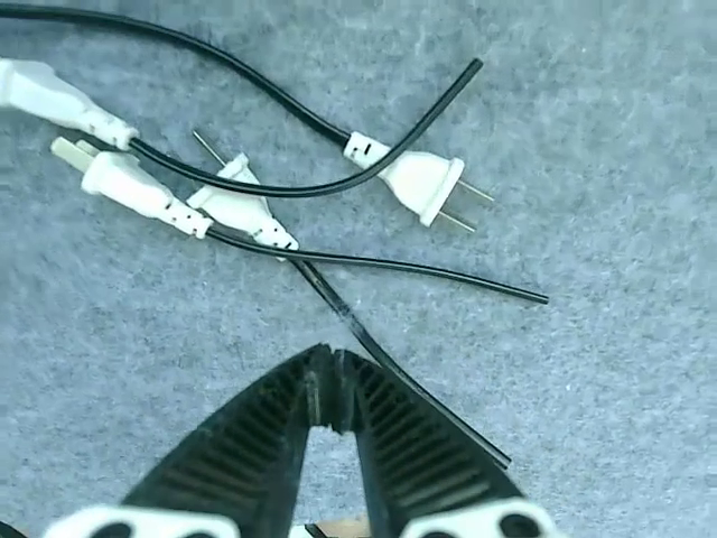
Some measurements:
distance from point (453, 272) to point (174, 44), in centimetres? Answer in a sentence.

A string stretched from point (453, 272) to point (174, 44) would measure 12.5 cm.

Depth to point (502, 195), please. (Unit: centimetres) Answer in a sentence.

The estimated depth of point (502, 195) from the camera is 18.5 cm.

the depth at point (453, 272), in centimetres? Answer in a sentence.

Seen from the camera, point (453, 272) lies at a depth of 19.5 cm.

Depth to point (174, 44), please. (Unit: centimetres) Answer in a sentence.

Point (174, 44) has a depth from the camera of 16.5 cm.

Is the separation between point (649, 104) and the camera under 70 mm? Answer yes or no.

No

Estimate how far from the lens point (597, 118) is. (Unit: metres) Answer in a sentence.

The range from the camera to point (597, 118) is 0.172 m.

